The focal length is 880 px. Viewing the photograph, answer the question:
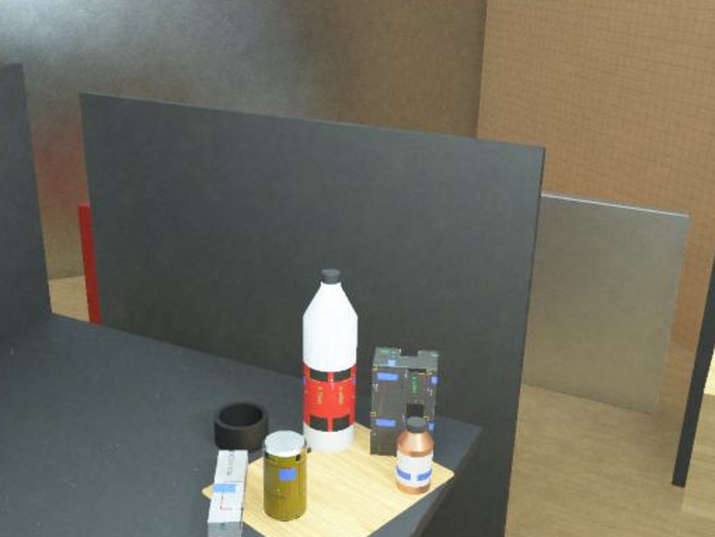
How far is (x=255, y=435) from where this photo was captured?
57.89 inches

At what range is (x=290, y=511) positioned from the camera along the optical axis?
1.301 m

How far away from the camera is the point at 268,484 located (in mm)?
1293

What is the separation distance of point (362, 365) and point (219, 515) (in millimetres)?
669

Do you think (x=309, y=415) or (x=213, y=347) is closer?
(x=309, y=415)

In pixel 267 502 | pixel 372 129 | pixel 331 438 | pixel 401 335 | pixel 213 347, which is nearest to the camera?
pixel 267 502

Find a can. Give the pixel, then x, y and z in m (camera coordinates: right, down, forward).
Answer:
(285,476), at (-0.105, 0.302, 1.277)

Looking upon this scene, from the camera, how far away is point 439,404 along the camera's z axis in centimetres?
182.8

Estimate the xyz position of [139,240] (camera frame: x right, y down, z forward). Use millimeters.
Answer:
(-511, -66, 2043)

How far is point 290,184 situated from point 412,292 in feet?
1.099

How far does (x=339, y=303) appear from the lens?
1.409 m

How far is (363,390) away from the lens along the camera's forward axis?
6.237 feet

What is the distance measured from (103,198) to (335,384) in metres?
0.904

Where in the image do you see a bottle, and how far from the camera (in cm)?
(330,368), 142.6 cm

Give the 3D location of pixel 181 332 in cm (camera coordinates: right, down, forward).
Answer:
(-41.9, 15.4, 208.1)

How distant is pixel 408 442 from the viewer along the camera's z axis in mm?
1359

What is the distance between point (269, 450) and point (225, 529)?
12.8cm

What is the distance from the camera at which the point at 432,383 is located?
142.0 cm

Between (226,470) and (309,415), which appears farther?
(309,415)
